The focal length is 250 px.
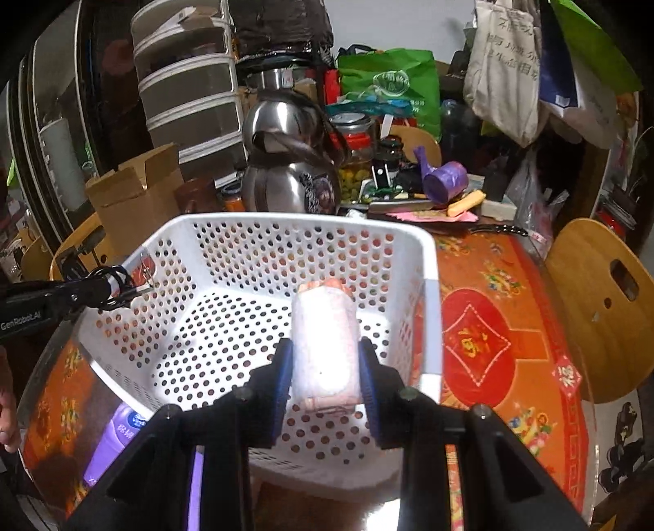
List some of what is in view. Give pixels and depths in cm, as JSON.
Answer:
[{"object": "white basket", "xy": [229, 223], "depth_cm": 26.9}, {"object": "worktop", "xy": [491, 286], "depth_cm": 31.0}]

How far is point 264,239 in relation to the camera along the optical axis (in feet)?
0.890

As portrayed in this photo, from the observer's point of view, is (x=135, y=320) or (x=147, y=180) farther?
(x=147, y=180)

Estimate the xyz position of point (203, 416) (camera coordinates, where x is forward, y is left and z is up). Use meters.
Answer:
(0.066, 0.039, -0.044)

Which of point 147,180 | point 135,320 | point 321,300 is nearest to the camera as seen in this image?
point 321,300

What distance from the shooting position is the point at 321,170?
32.8 centimetres

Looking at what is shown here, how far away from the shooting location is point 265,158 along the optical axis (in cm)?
31.2

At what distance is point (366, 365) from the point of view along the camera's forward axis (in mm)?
97

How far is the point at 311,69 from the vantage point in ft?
2.102

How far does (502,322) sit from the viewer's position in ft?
0.869

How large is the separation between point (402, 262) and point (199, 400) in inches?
9.80

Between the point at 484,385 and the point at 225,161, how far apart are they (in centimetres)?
60.6

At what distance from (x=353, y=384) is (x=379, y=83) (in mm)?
959

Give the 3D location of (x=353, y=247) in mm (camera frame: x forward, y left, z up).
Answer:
(246, -30, 33)

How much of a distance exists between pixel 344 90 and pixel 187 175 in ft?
2.352

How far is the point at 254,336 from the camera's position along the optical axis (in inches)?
10.79

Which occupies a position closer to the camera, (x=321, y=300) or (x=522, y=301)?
(x=321, y=300)

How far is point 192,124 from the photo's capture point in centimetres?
39.2
